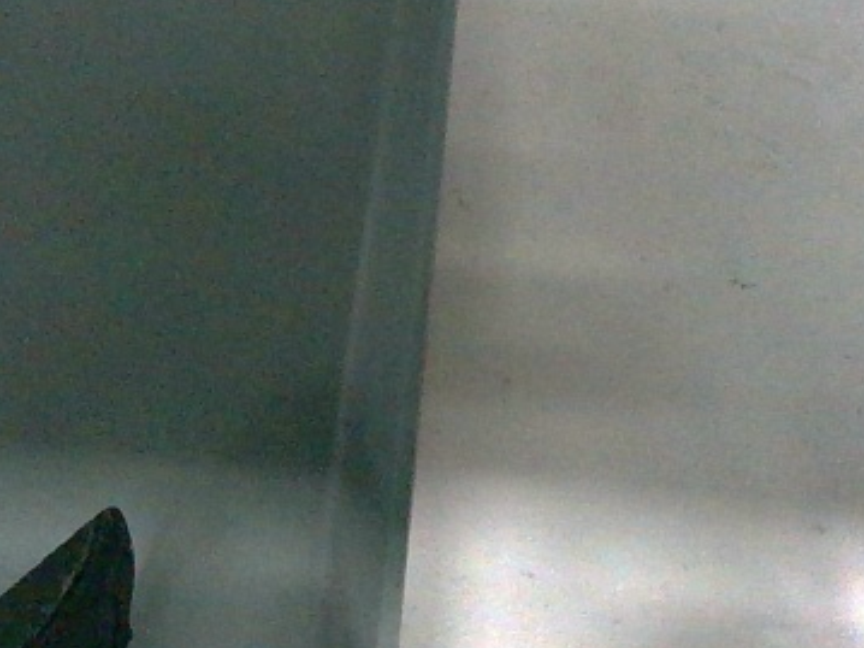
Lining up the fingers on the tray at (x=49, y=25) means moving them 6.9 cm to the left and 3.5 cm up.
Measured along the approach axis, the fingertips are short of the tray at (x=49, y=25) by 7.3 cm.
